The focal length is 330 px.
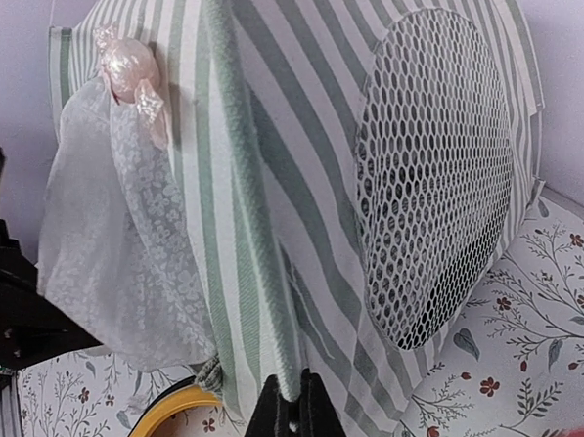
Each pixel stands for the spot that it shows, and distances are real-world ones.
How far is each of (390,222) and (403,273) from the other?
0.030 metres

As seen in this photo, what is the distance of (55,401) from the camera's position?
306 mm

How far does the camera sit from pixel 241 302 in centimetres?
9.3

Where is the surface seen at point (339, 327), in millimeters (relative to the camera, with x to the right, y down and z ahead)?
(18, 40, 117)

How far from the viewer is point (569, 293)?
24.0cm

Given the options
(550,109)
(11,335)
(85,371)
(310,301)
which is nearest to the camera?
(310,301)

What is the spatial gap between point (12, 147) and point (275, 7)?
643mm

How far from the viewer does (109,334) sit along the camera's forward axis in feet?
0.457

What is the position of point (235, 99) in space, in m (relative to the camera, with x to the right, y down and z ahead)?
(-0.012, -0.026, 0.069)

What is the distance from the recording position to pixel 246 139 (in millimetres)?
72

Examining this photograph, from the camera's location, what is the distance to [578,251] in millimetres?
263

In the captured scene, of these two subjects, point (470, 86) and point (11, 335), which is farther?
point (470, 86)

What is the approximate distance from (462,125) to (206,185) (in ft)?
0.510

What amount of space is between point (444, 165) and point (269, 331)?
13.6 centimetres

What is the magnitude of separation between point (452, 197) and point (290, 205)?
0.415ft

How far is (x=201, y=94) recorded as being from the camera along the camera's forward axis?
3.12 inches

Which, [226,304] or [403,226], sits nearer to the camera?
[226,304]

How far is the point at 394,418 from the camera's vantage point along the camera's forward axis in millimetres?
203

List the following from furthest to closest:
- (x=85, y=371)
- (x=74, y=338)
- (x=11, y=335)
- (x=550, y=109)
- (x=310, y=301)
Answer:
(x=85, y=371), (x=550, y=109), (x=74, y=338), (x=11, y=335), (x=310, y=301)

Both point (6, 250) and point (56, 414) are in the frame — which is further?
point (56, 414)

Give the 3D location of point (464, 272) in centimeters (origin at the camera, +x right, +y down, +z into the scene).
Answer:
(12.0, 3.8, 21.0)

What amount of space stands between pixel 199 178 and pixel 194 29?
4.1cm

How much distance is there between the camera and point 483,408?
20.8 cm
